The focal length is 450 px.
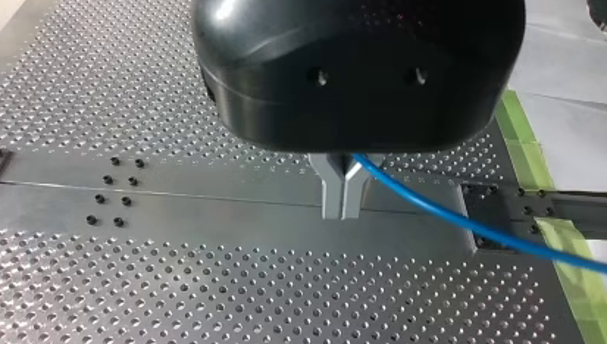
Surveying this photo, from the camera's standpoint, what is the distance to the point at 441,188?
0.586 metres

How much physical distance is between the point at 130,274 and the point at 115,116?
0.251 metres

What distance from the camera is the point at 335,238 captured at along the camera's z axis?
52.2 centimetres

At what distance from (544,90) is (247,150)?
0.513m

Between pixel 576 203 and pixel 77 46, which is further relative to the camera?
pixel 77 46

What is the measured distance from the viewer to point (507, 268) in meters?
0.514

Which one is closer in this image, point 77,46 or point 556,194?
point 556,194

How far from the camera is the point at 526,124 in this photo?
26.97 inches

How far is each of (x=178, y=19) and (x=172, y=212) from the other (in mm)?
414

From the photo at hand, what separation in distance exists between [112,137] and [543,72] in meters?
0.715

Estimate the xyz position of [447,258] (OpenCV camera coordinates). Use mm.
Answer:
(168, 100, 517)

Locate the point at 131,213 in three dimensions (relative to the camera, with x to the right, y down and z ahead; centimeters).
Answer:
(-20.0, 4.9, 52.2)

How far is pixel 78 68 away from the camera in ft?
2.247

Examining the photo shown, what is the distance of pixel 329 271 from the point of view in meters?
0.493

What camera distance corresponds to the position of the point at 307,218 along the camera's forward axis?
53.8 centimetres

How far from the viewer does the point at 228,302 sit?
461 mm

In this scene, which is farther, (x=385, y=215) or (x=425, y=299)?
(x=385, y=215)
